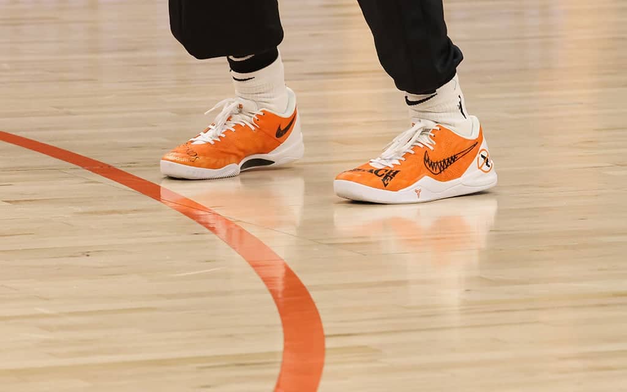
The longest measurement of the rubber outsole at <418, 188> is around 0.3 m.
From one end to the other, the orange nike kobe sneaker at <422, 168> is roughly 0.3 m.
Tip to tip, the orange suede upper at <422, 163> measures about 0.3 m.
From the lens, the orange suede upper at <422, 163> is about 3.2 m away.
